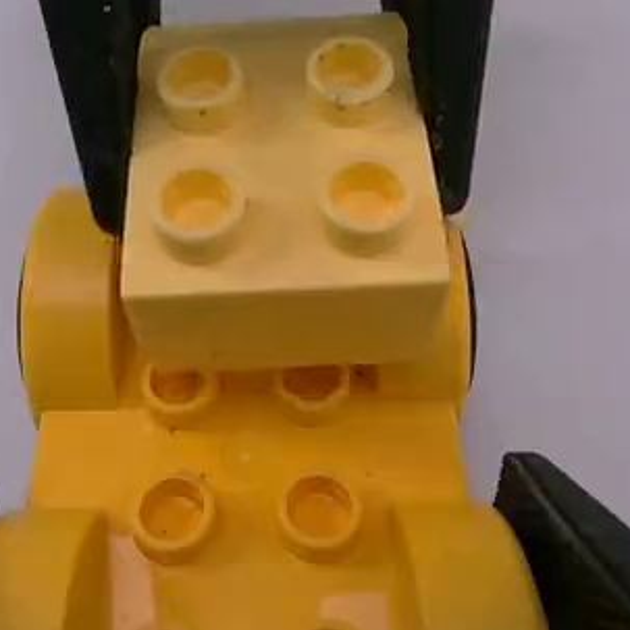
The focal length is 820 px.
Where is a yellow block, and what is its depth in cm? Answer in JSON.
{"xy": [283, 219], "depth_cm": 8.1}
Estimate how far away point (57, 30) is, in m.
0.084
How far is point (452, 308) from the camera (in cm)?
9.5
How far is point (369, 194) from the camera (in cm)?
8.4
